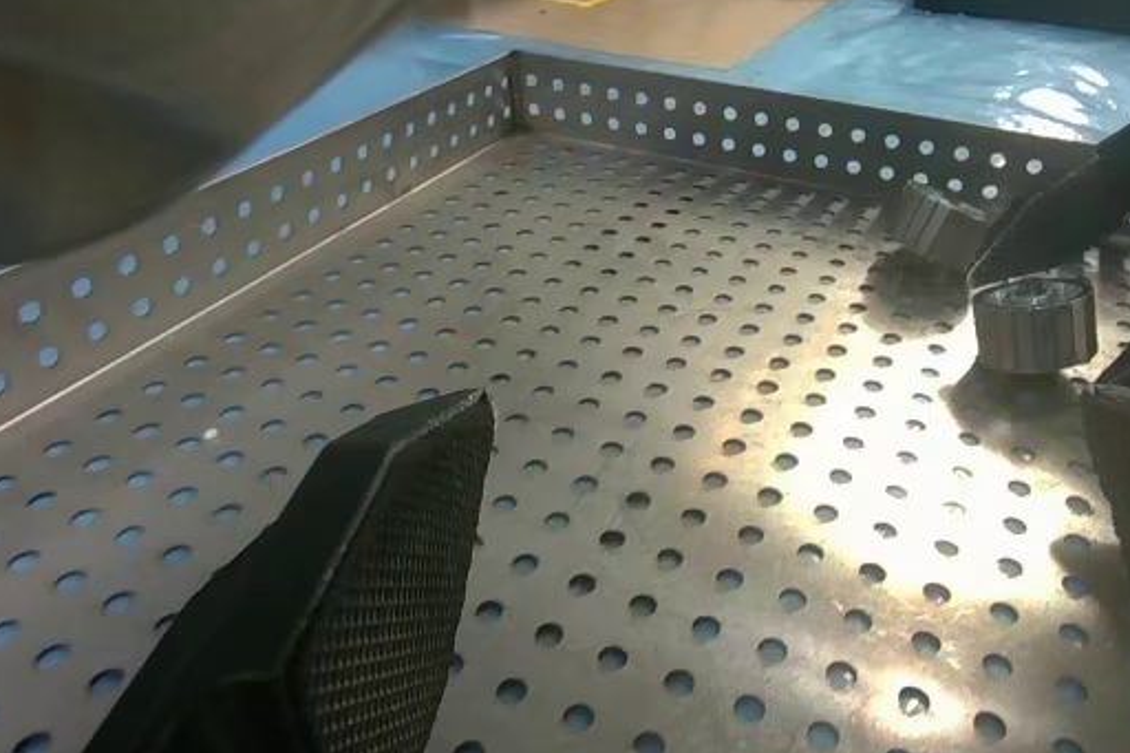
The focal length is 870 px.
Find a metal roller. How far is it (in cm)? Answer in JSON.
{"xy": [1033, 321], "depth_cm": 25.3}
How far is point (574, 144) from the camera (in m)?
0.423
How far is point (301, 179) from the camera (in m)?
0.310
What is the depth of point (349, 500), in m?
0.072
